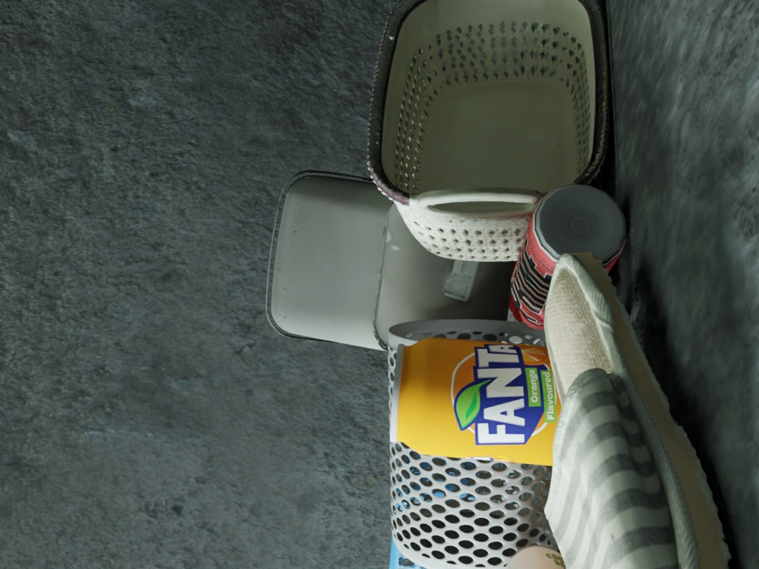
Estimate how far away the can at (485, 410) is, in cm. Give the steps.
Endpoints: (390, 403), (559, 404)
Physical size ≈ 11.5 cm
Size in the image = √((559 − 390)² + (404 − 403)²) = 169 px
Focal length ≈ 780 px
Depth = focal length × physical size / size in the image = 780 × 11.5 / 169 = 53.1 cm
